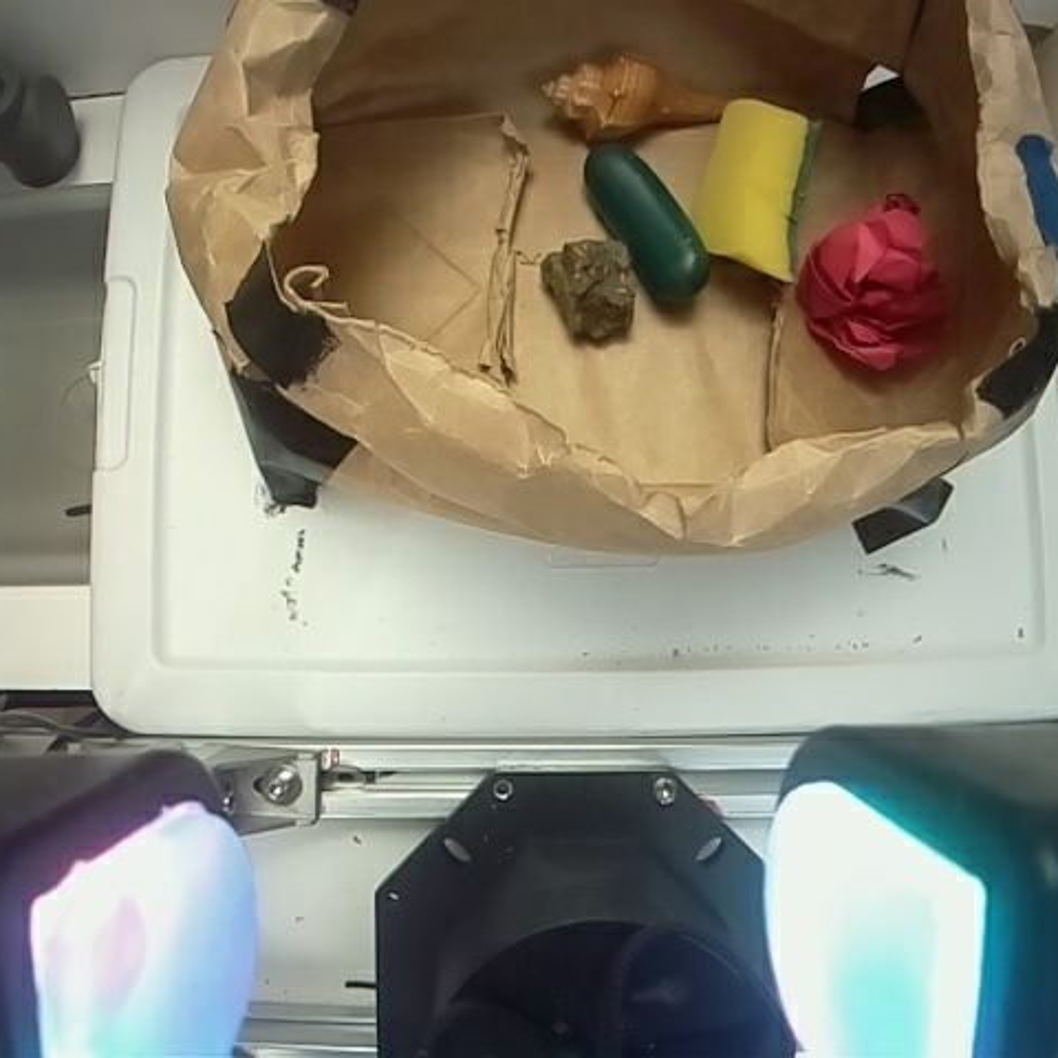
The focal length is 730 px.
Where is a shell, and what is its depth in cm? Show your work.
Position in the image: (620, 98)
Opposite edges: (628, 54), (641, 126)
Apparent span = √((641 - 628)² + (126 - 54)²) = 73 px
Real span ≈ 2.8 cm
Depth = focal length × real span / apparent span = 730 × 2.8 / 73 = 28.0 cm
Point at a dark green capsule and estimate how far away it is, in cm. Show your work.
Position in the image: (635, 208)
Opposite edges: (620, 237), (675, 200)
Apparent span = √((675 - 620)² + (237 - 200)²) = 66 px
Real span ≈ 2.4 cm
Depth = focal length × real span / apparent span = 730 × 2.4 / 66 = 26.5 cm
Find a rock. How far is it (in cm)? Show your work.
Position in the image: (587, 276)
Opposite edges: (579, 240), (604, 338)
Apparent span = √((604 - 579)² + (338 - 240)²) = 101 px
Real span ≈ 3.8 cm
Depth = focal length × real span / apparent span = 730 × 3.8 / 101 = 27.5 cm
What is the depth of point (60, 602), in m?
0.314
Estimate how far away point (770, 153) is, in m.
0.254
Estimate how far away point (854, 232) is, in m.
0.250
